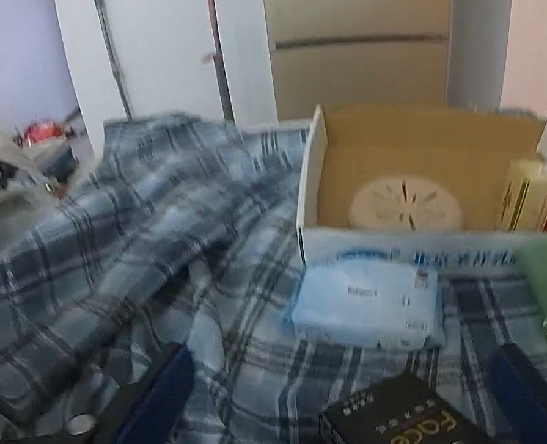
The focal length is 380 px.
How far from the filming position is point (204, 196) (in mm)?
297

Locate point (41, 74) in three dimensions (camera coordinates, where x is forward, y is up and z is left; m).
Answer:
(2.623, 1.259, 2.062)

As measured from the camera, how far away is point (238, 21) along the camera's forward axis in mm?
1357

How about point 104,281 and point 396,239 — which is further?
point 104,281

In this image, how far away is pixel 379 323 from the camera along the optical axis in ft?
0.562

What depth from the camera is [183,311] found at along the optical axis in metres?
0.222

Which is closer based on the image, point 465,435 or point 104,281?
point 465,435

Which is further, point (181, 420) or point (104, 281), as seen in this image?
point (104, 281)

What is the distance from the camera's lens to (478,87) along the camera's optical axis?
4.060 feet

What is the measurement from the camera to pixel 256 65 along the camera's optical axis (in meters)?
1.469

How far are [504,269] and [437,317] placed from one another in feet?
0.226

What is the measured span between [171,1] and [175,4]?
2.4 cm

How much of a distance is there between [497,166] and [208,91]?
1423 mm

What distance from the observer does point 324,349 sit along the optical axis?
0.193 metres

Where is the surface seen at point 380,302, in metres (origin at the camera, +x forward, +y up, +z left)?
(0.178, -0.040, -0.052)

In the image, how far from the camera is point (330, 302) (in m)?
0.185

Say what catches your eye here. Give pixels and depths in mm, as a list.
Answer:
- round beige disc (407, 206): 248 mm
- cardboard box (422, 133): 337 mm
- blue wipes pack (367, 304): 178 mm
- plaid shirt (98, 255): 253 mm

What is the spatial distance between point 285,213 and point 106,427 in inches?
9.02
